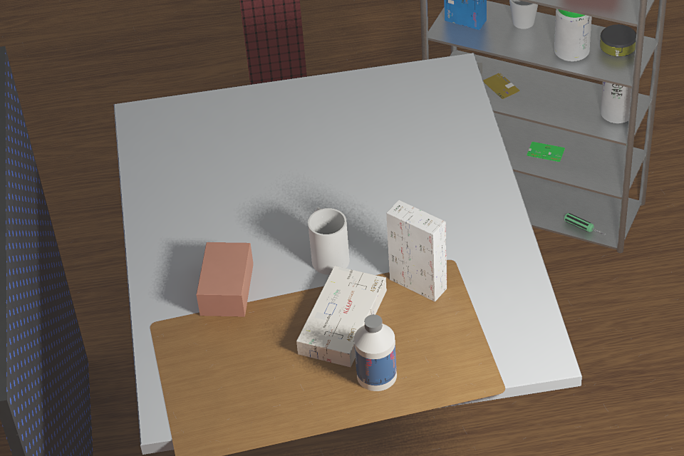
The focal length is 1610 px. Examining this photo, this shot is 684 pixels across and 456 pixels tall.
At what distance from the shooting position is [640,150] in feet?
13.255

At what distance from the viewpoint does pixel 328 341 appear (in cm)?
280.4

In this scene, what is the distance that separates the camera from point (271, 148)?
3.218 m

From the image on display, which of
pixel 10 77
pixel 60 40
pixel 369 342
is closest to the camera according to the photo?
pixel 369 342

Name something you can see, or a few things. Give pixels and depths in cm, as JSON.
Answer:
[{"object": "mug", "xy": [328, 240], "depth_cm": 290.2}]

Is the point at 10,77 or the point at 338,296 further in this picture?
the point at 10,77

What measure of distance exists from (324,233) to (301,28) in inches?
53.40

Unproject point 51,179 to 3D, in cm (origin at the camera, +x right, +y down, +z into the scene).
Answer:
(-78.6, -13.2, 436.4)

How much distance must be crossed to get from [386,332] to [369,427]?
1044 millimetres

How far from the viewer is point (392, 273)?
293.0cm

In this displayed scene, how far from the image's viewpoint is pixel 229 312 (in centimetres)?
290.0

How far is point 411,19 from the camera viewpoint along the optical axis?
4.761 metres

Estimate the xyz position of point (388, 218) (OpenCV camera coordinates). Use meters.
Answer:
(0.082, -0.017, 2.831)

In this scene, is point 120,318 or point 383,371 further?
point 120,318

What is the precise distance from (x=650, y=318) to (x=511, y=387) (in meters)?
1.221

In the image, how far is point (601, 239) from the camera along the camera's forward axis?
13.381ft

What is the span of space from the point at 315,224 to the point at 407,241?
202mm

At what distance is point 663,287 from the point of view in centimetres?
396.0
